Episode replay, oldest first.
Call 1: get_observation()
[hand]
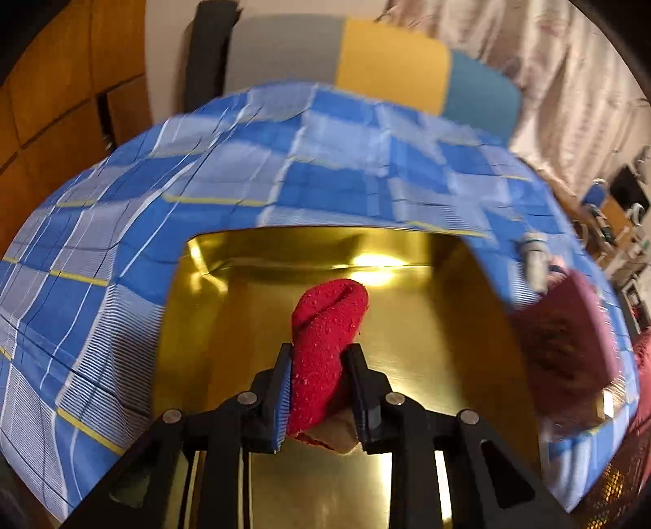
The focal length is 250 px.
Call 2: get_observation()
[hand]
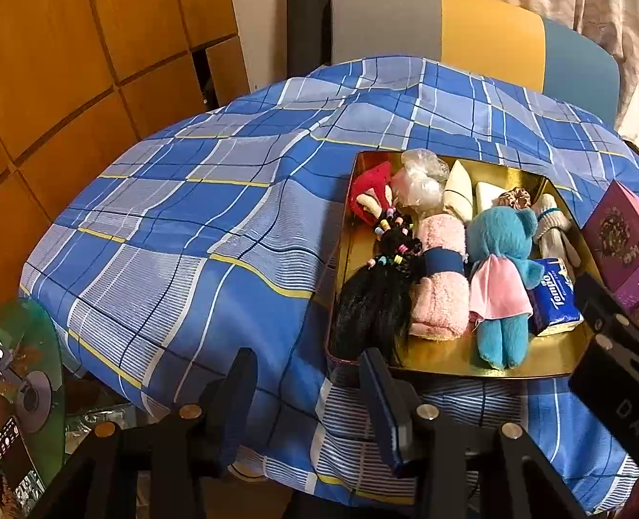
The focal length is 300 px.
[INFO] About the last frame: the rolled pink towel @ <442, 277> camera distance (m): 0.23
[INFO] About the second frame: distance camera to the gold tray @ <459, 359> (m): 0.22
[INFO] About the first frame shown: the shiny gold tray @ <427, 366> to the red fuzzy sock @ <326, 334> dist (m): 0.14
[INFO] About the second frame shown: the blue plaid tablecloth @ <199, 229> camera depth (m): 0.35
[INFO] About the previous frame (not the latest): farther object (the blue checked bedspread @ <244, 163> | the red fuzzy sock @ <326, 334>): blue checked bedspread
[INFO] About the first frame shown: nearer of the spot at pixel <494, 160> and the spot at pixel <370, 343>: spot at pixel <370, 343>
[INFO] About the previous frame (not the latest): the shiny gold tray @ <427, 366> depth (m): 0.20
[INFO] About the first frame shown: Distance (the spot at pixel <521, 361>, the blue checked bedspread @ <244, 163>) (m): 0.44
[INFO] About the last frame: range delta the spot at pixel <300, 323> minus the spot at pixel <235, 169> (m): -0.20
